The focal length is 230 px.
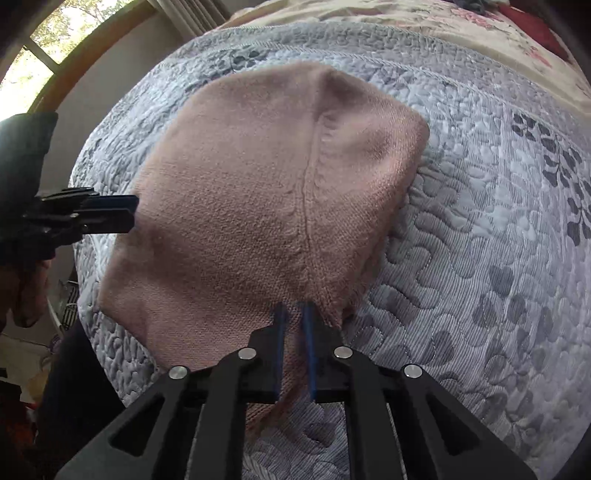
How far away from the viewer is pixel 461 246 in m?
0.125

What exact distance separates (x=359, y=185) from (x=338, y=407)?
13.4 centimetres

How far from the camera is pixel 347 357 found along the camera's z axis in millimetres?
75

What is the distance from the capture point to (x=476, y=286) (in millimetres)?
112

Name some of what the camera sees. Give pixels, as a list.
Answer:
- window (44,40)

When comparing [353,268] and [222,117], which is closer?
[353,268]

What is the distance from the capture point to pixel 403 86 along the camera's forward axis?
0.214 meters

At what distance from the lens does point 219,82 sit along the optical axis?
0.152 m

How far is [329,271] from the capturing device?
0.381 ft

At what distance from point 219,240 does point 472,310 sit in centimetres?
16.5

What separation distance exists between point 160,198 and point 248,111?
91mm

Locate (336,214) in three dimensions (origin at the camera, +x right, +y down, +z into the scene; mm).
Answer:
(22, -20, 118)

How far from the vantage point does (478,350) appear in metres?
0.097

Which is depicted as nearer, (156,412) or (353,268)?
(156,412)

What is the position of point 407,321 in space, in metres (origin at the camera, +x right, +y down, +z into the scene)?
(0.068, 0.042, 0.121)

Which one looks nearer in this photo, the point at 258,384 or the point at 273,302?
the point at 258,384

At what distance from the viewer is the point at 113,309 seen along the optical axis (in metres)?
0.146

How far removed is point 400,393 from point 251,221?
4.35 inches
